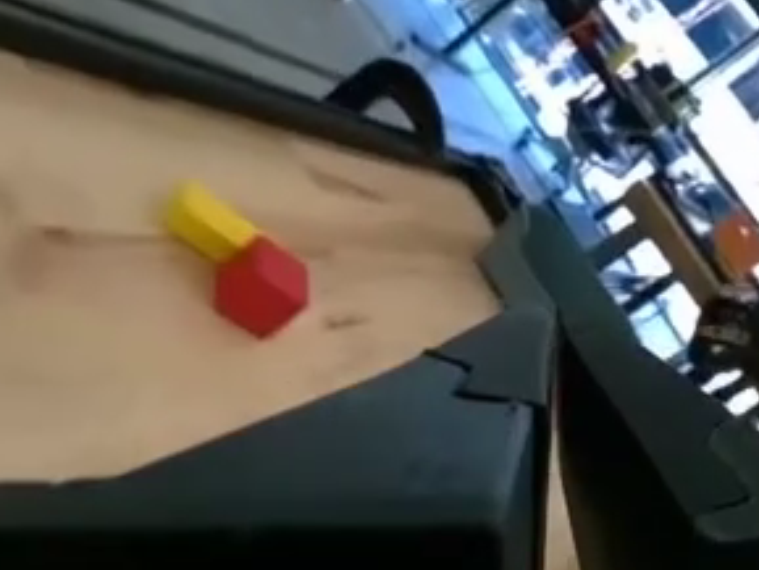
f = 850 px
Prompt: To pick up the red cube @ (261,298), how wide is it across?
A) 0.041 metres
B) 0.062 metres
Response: A

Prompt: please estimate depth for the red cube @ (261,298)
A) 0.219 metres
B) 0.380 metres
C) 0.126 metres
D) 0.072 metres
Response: B

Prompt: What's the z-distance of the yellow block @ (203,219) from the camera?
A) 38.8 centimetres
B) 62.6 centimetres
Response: A

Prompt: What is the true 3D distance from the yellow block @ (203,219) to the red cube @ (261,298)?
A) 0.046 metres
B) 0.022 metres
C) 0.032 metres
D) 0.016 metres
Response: A

